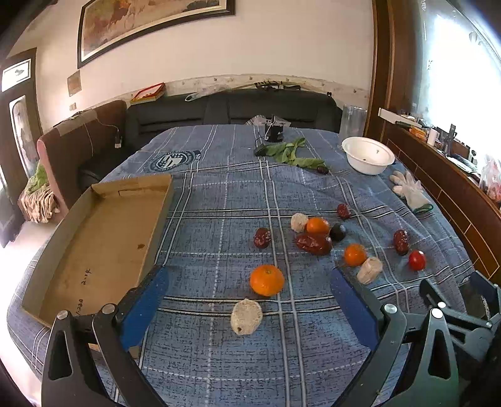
would the orange at [266, 279] be more than 5 cm across
Yes or no?

no

How far apart, point to point, are the cardboard box at [101, 250] and the orange at [266, 279] (centimeters)?

~24.2 cm

What's the z-distance of the cardboard box at [101, 250] from the camera (centimeters)?

~22.3 cm

